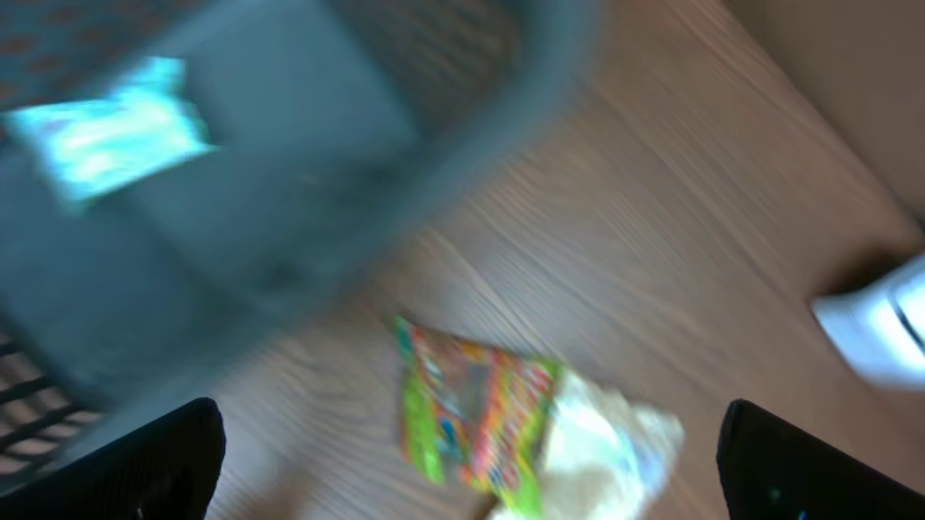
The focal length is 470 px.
fingertip-to-colourful packet near column 480, row 390 lateral offset: right by 0.013 m
the colourful packet near column 480, row 390 camera depth: 0.401 m
